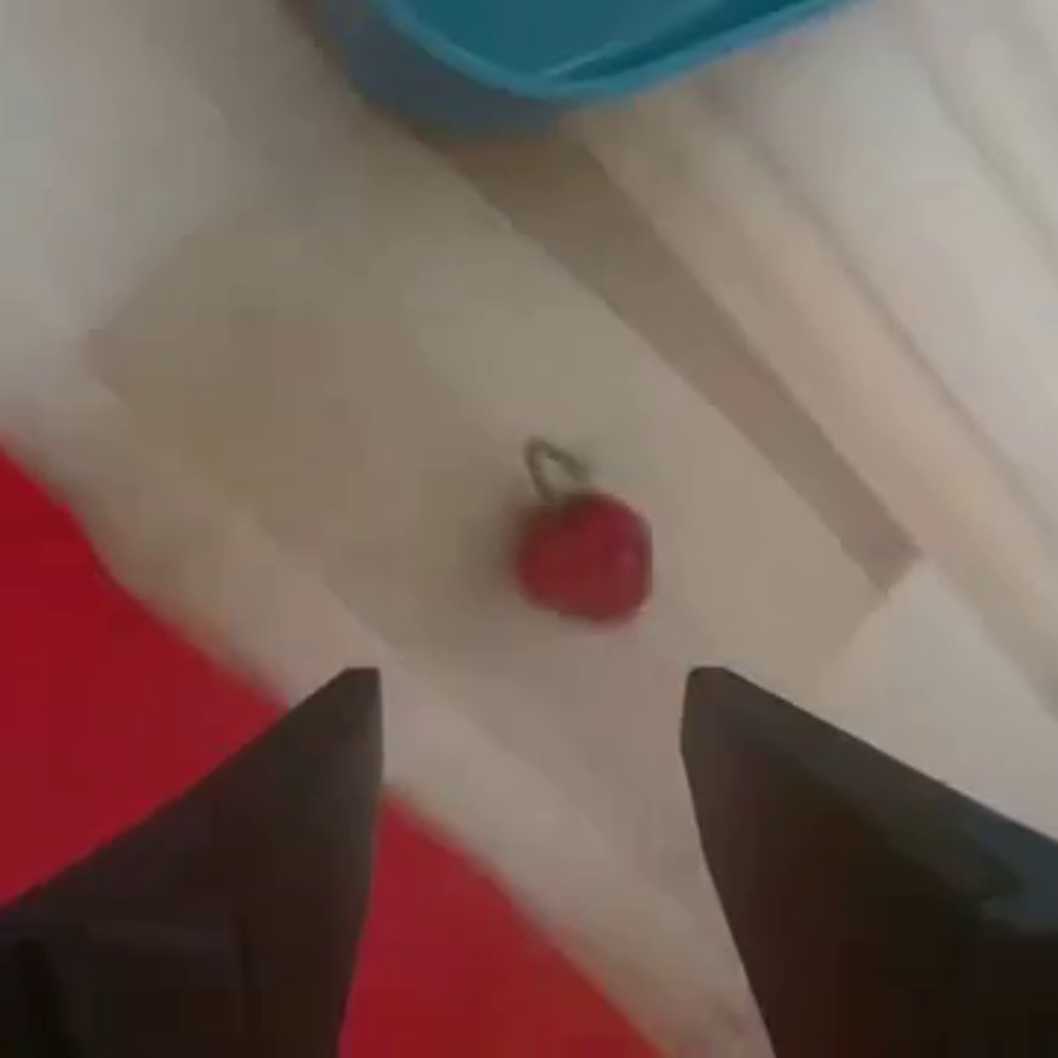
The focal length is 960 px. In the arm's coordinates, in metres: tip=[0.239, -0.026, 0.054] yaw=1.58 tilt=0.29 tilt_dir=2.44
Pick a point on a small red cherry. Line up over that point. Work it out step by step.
Small red cherry: at (586, 553)
Spot straight below the gripper: (440, 582)
Error right in the picture ≈ 0.026 m
Error up in the picture ≈ 0.006 m
Picture right, in the arm's axes = (cos(yaw), sin(yaw)) = (cos(1.58), sin(1.58)) = (-0.009, 1.000)
Picture up, in the arm's axes = (-sin(yaw), cos(yaw)) = (-1.000, -0.009)
Move = error right × picture right + error up × picture up = 0.026 × (-0.009, 1.000) + 0.006 × (-1.000, -0.009) = (-0.006, 0.026) m
Target = tip + move = (0.239, -0.026) + (-0.006, 0.026) = (0.233, 0.000) m
Distance to move = √((-0.006)² + 0.026²) = 0.027 m
Lined up before moving (within 0.02 m)? 0.027 ≥ 0.02, so no
